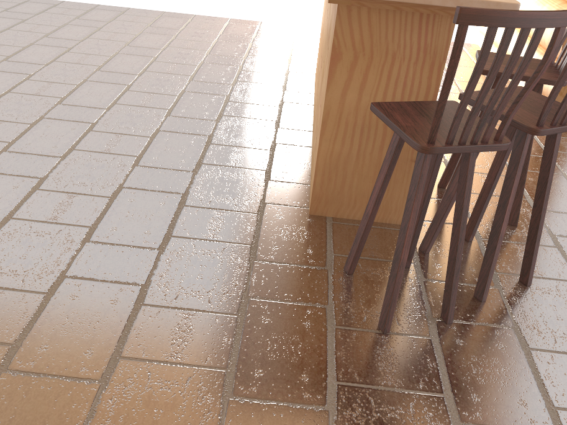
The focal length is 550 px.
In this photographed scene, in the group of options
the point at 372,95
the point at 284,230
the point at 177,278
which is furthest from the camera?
the point at 284,230

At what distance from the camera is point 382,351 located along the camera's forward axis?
223 centimetres

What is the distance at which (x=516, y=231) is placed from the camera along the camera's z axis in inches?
123

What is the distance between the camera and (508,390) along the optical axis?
211 cm

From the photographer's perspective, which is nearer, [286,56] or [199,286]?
[199,286]

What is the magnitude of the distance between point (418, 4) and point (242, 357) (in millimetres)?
1624

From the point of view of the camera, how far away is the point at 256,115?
4.23 metres

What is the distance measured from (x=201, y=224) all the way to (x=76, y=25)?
4119mm

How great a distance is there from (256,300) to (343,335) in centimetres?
41

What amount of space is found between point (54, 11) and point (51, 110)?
9.93 ft

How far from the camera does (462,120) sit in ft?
6.96

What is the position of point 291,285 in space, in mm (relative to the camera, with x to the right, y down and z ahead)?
(37, 336, 2526)

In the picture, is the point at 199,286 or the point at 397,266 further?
the point at 199,286

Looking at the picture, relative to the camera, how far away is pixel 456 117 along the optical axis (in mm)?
1844

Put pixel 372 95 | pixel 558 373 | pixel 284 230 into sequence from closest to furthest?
1. pixel 558 373
2. pixel 372 95
3. pixel 284 230

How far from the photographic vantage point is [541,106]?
2348mm

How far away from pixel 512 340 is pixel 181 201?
1802 millimetres

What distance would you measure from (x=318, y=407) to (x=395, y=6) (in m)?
1.65

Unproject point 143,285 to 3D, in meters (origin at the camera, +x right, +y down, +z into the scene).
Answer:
(-0.62, 0.32, 2.43)

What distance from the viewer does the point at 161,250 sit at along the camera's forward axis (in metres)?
2.66

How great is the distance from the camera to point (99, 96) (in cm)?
426

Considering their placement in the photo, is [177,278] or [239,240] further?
[239,240]

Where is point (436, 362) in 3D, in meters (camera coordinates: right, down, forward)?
(0.61, 0.60, 2.21)
